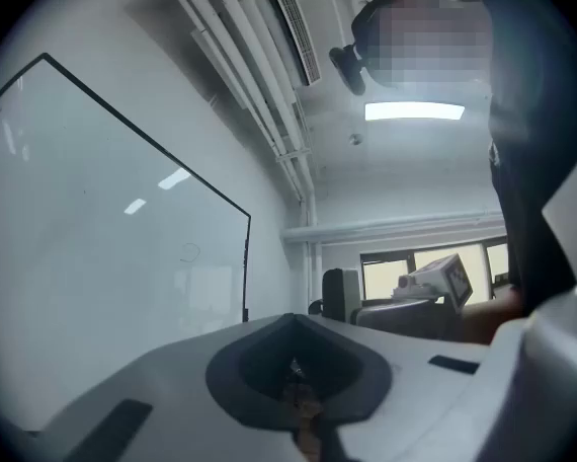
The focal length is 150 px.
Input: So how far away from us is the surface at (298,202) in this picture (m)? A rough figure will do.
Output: 2.94 m.
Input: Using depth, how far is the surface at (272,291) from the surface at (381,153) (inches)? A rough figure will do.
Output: 113 in.
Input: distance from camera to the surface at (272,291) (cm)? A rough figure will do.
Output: 182 cm.
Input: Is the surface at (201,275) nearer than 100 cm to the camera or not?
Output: Yes.
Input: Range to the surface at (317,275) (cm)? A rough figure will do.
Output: 222 cm.
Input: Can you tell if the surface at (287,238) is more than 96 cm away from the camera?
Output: Yes.
